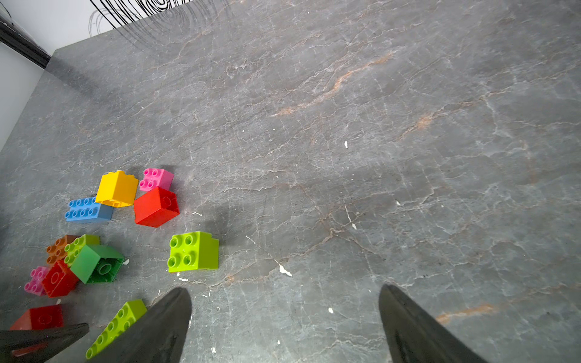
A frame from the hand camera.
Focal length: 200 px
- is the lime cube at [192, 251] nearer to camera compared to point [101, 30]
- yes
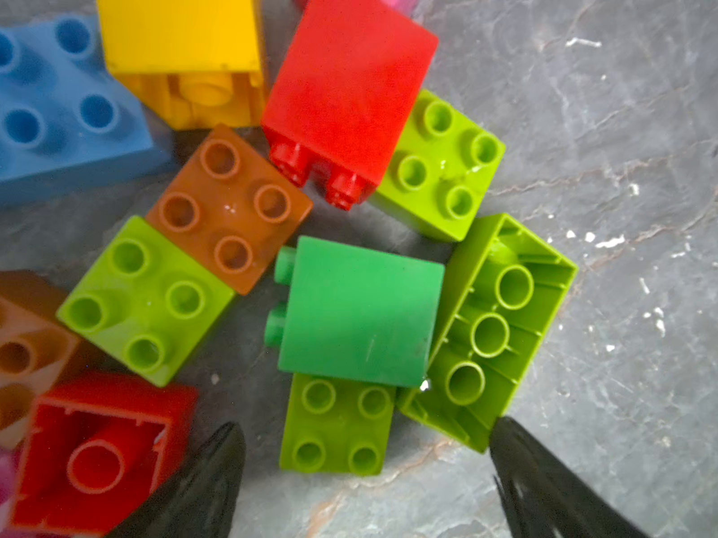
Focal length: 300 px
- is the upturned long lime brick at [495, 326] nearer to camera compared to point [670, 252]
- yes
